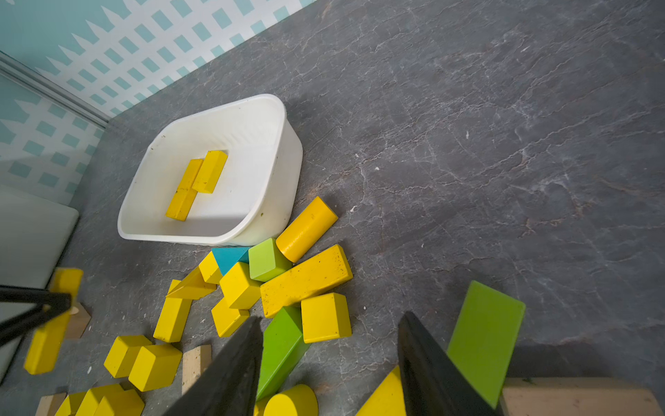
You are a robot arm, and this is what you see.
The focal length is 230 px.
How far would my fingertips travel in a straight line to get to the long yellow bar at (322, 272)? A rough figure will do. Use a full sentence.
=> The gap between the jaw tips and the long yellow bar at (322, 272) is about 0.12 meters.
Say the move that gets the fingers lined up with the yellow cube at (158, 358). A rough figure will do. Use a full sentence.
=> The sideways and vertical offset from the gripper's axis to the yellow cube at (158, 358) is 0.17 meters left and 0.15 meters down.
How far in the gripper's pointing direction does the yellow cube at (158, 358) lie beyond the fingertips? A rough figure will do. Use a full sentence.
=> To be level with the yellow cube at (158, 358), the gripper must still advance 0.08 meters.
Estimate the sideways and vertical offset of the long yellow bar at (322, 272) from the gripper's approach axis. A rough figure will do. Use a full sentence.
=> The sideways and vertical offset from the gripper's axis to the long yellow bar at (322, 272) is 0.01 meters left and 0.06 meters down.
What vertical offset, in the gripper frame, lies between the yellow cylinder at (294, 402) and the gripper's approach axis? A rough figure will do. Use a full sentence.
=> In the wrist camera image, the vertical offset of the yellow cylinder at (294, 402) from the gripper's pointing line is 0.11 meters down.
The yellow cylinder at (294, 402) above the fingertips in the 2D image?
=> No.
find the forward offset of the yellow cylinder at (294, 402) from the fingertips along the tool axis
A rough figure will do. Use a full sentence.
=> Along where the gripper points, the separation between its tips and the yellow cylinder at (294, 402) is 0.03 meters.
